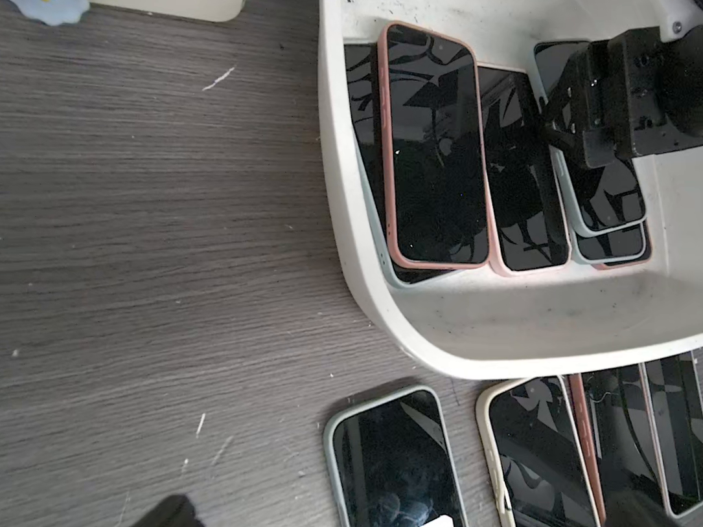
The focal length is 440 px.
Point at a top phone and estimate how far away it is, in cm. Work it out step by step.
Location: (437, 204)
Endpoints: (427, 31), (440, 268)
Size in the image = sqrt((440 - 427)^2 + (268 - 31)^2) = 237 px
Physical size ≈ 14.9 cm
Distance = focal length * physical size / size in the image = 440 * 14.9 / 237 = 27.7 cm
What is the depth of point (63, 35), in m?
0.21
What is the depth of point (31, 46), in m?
0.20
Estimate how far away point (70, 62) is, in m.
0.21
